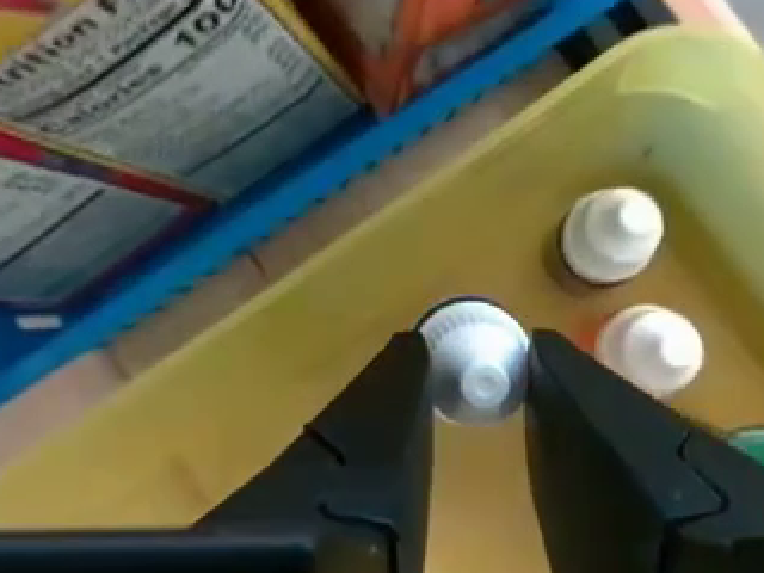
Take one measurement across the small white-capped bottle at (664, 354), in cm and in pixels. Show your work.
Real size ≈ 1.7 cm
Edges: (613, 320), (696, 375)
Size in the image = √((696 − 613)² + (375 − 320)²) = 100 px
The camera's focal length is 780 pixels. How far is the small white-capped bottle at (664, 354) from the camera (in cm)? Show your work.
Distance = focal length × real size ÷ size in the image = 780 × 1.7 ÷ 100 = 13.3 cm
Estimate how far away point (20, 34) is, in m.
0.081
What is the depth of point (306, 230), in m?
0.181
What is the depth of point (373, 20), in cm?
13.9
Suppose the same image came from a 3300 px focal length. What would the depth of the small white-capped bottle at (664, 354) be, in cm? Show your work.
Distance = focal length × real size ÷ size in the image = 3300 × 1.7 ÷ 100 = 56.1 cm
